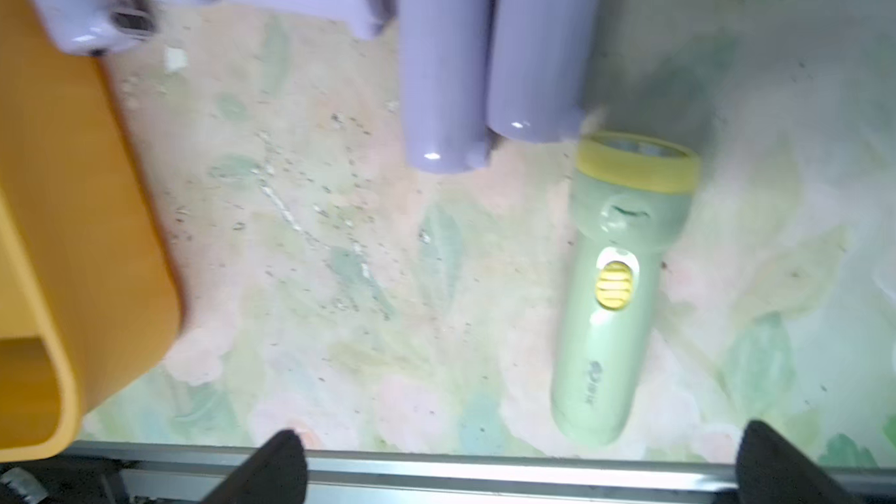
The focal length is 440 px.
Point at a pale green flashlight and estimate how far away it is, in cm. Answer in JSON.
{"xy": [637, 176], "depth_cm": 15.1}
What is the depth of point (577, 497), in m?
0.236
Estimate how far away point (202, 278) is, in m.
0.268
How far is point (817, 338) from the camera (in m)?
0.189
